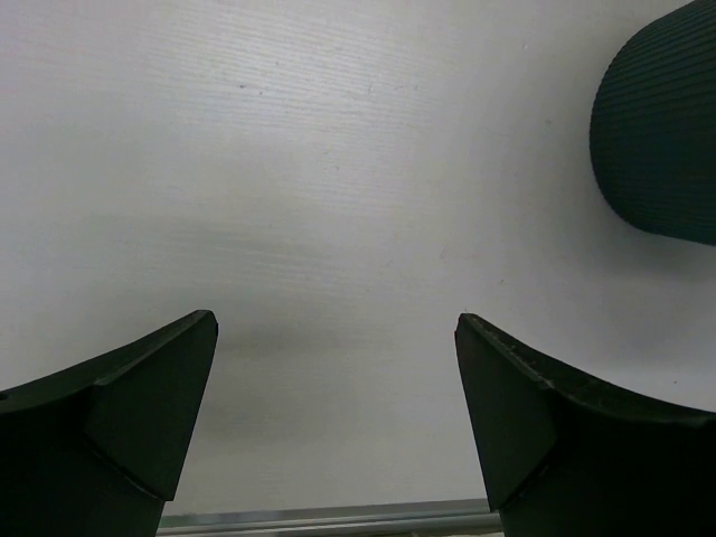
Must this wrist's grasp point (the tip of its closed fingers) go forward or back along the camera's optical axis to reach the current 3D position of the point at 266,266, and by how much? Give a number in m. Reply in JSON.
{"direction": "forward", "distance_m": 0.135}

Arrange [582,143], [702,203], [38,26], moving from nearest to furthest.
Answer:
[38,26] → [702,203] → [582,143]

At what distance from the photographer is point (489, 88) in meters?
0.29

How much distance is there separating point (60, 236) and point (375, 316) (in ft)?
0.66

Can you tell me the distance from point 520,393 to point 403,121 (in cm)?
22.9

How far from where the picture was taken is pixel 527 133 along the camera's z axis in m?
0.31

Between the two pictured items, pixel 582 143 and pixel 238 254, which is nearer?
pixel 238 254

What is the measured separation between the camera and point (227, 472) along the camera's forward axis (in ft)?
1.01

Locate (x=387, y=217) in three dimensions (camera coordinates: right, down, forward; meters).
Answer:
(0.026, -0.037, 0.296)

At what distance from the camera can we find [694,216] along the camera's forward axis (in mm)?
266

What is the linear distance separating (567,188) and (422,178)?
0.12 meters

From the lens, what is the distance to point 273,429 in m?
0.31

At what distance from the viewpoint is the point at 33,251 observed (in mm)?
252

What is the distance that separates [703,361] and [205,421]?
42.2 cm

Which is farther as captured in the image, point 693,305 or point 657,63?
point 693,305

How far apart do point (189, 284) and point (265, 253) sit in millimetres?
51

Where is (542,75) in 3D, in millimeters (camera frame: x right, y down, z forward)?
(133, -136, 300)

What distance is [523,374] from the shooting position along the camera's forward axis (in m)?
0.09

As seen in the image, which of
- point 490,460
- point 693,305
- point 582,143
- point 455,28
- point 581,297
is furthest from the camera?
point 693,305

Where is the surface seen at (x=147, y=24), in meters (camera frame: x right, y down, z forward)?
(-0.113, -0.139, 0.243)

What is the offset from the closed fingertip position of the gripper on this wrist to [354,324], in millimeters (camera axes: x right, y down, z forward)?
(9, 20, 156)

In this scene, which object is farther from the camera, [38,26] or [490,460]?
[38,26]

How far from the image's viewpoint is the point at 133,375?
0.10 meters

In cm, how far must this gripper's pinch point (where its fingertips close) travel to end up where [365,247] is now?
15.2

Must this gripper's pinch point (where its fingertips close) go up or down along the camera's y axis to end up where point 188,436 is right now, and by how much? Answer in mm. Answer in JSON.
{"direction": "down", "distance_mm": 32}

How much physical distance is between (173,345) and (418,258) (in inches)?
8.45

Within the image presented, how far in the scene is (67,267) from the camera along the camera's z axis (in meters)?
0.26
